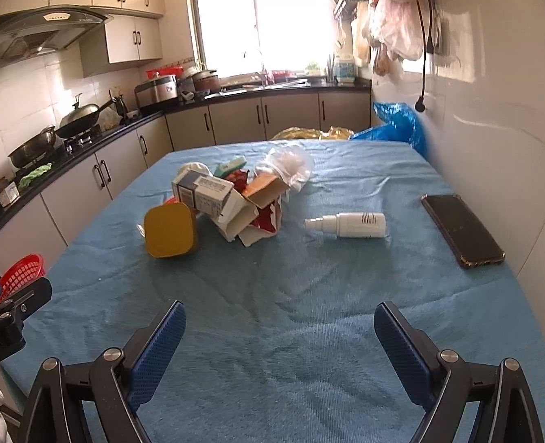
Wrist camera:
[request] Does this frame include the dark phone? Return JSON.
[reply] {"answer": true}
